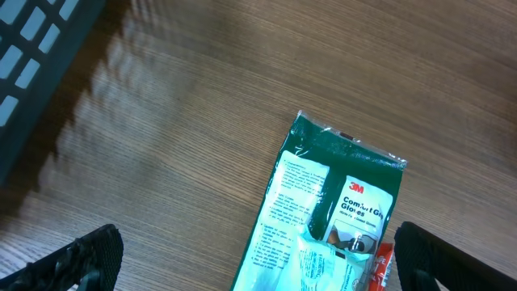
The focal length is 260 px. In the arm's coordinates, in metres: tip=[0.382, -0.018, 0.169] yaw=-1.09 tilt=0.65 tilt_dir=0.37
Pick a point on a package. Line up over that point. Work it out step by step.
Package: at (333, 189)
Where the gripper would land: (242, 212)
Error right in the picture ≈ 0.092 m
Error up in the picture ≈ 0.023 m
Picture right, in the arm's axes = (cos(yaw), sin(yaw)) = (cos(-1.09), sin(-1.09)) = (0.462, -0.887)
Picture up, in the arm's axes = (-sin(yaw), cos(yaw)) = (0.887, 0.462)
Move = error right * picture right + error up * picture up = 0.092 * (0.462, -0.887) + 0.023 * (0.887, 0.462) = (0.063, -0.071) m
Target = tip + move = (0.382, -0.018) + (0.063, -0.071) = (0.445, -0.089) m
Length of the move = sqrt(0.063^2 + (-0.071)^2) = 0.095 m
Lined up before the move (within 0.02 m)? 0.095 >= 0.02, so no
